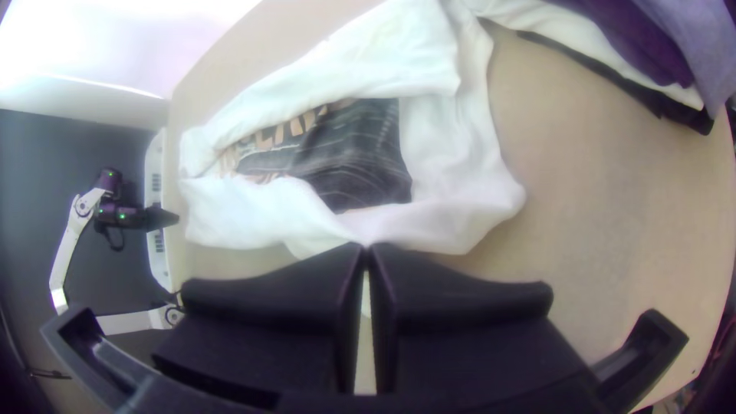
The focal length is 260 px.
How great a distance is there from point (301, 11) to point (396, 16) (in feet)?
0.765

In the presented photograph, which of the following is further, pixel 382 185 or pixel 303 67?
pixel 303 67

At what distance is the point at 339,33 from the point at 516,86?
0.620ft

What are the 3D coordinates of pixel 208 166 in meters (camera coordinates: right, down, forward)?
(-0.319, -0.018, 0.454)

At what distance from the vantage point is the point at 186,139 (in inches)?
19.22

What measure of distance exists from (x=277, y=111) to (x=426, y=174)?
221 mm

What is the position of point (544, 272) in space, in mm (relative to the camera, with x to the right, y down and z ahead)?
(154, 85, 182)

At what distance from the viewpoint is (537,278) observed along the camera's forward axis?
0.604 feet

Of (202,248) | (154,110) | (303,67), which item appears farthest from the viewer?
(154,110)

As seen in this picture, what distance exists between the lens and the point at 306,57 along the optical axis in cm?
28.9

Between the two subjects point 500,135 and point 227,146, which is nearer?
point 500,135

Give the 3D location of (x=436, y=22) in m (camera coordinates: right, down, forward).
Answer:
(0.061, -0.137, 0.202)

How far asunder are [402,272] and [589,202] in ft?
0.684

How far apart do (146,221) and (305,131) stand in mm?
416

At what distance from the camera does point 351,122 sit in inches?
10.78

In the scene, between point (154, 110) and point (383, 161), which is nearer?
point (383, 161)

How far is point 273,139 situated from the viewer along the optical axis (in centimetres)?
35.7

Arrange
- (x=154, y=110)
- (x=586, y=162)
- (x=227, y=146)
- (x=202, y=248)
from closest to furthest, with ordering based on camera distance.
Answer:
(x=586, y=162) → (x=227, y=146) → (x=202, y=248) → (x=154, y=110)

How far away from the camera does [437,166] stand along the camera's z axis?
0.216 meters

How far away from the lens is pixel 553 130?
18.6 cm

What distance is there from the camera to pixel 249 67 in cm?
42.1

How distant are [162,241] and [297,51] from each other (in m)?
1.066

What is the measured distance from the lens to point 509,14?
17.5 centimetres
